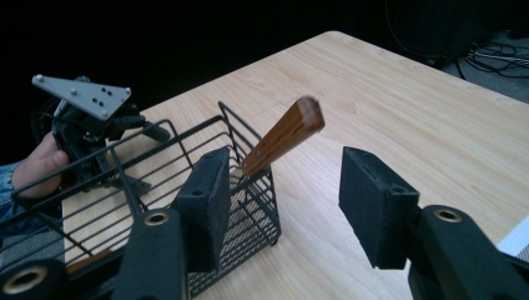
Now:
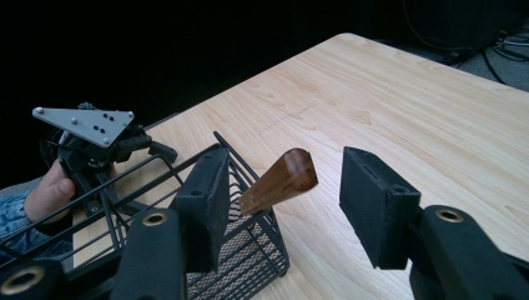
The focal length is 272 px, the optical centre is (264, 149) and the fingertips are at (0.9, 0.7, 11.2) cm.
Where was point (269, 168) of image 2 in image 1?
[279, 119]
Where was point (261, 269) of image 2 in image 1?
[251, 236]
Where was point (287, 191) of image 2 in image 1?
[299, 132]
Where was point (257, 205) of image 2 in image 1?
[263, 159]
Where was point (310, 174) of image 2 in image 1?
[319, 116]
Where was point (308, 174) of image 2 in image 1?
[318, 116]
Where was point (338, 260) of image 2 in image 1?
[325, 231]
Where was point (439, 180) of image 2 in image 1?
[416, 163]
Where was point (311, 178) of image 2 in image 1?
[320, 119]
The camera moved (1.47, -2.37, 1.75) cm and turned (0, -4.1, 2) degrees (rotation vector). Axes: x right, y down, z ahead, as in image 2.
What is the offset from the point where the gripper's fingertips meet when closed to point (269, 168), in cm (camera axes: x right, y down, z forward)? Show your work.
Match in image 1: (279, 119)
Lens distortion: small
Without the rotation = (279, 119) rotated by (0, 4.1, -2) degrees = (298, 118)
Shift in y = 118 - 168 = -50 px
Pixels from centre = 118 - 149 = -31 px
Depth = (focal length * move down - pixels from centre * move ahead) / shift = (272 * (-2.37) - (-31) * 1.75) / (-50) = (-644.64 - (-54.25)) / (-50) = -590.39 / (-50) = 11.8 cm
Right of the camera = (x - centre x) * depth / focal length = (269 - 264) * 11.8 / 272 = 0.2 cm
Down from the camera = (y - centre y) * depth / focal length = (168 - 149) * 11.8 / 272 = 0.8 cm
Offset = (right, down, depth) - fingertips = (0.2, 0.8, 11.8) - (0.9, 0.7, 11.2) = (-0.7, 0.1, 0.6) cm
Between the fingers? yes
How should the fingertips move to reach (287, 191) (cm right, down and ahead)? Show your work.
Match in image 1: (299, 132)
Lens distortion: small
Without the rotation = (299, 132) rotated by (0, 4.1, -2) degrees = (318, 130)
Shift in y = 130 - 191 = -61 px
Pixels from centre = 130 - 149 = -19 px
Depth = (focal length * move down - pixels from centre * move ahead) / shift = (272 * (-2.37) - (-19) * 1.75) / (-61) = (-644.64 - (-33.25)) / (-61) = -611.39 / (-61) = 10.0 cm
Right of the camera = (x - centre x) * depth / focal length = (287 - 264) * 10.0 / 272 = 0.8 cm
Down from the camera = (y - centre y) * depth / focal length = (191 - 149) * 10.0 / 272 = 1.5 cm
Offset = (right, down, depth) - fingertips = (0.8, 1.5, 10.0) - (0.9, 0.7, 11.2) = (-0.1, 0.8, -1.2) cm
Between the fingers? yes
